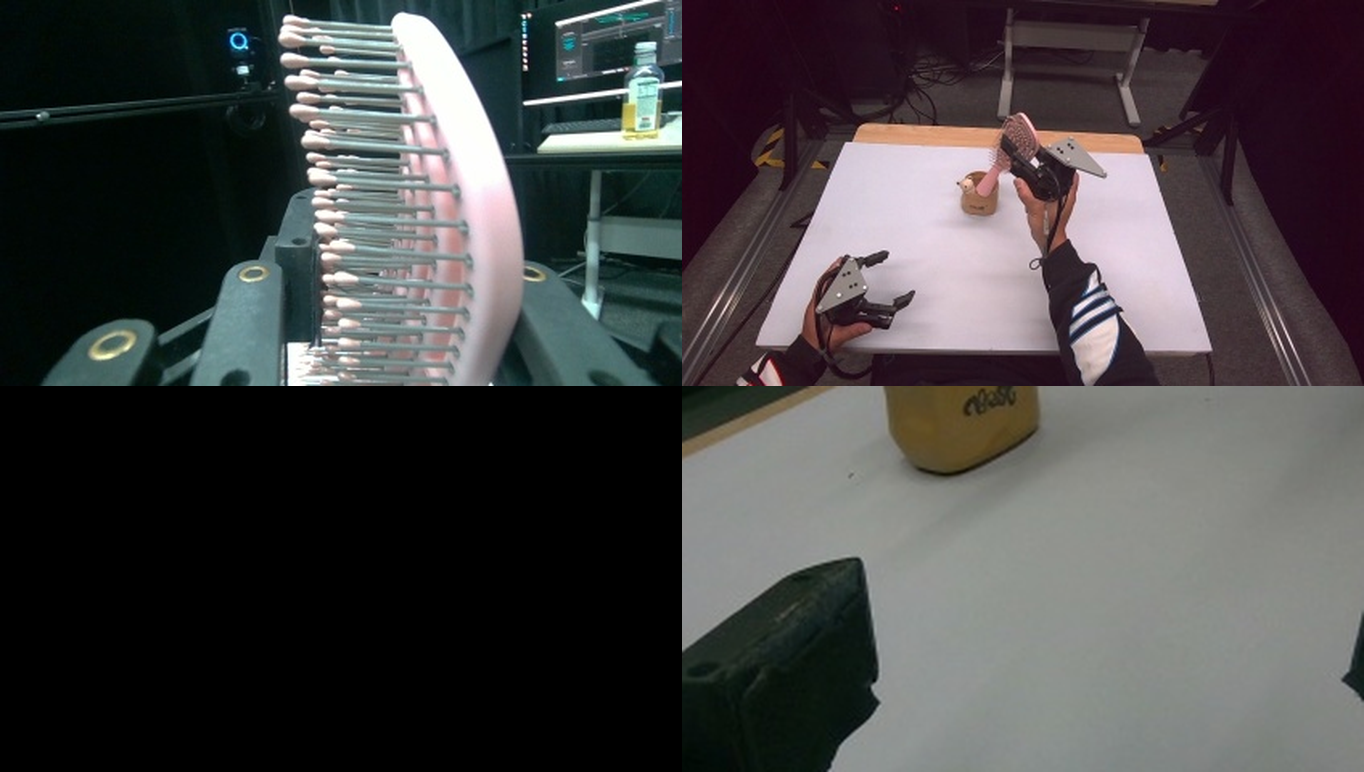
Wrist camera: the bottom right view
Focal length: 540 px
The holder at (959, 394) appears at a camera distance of 0.273 m.
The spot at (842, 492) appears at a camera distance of 0.312 m.
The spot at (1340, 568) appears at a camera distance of 0.187 m.
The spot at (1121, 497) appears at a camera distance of 0.252 m.
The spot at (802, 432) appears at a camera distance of 0.395 m.
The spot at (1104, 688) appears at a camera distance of 0.169 m.
